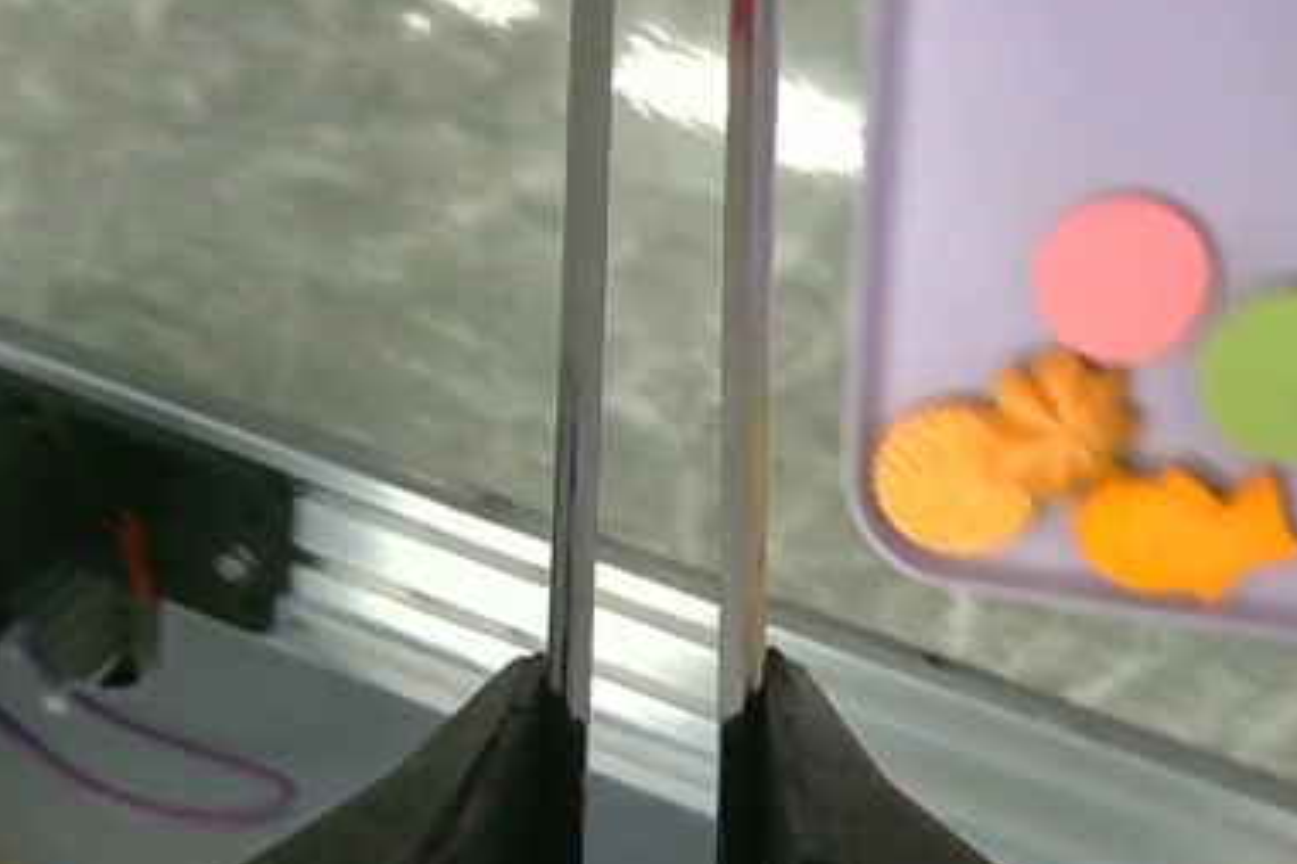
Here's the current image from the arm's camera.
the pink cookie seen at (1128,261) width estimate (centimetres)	4.4
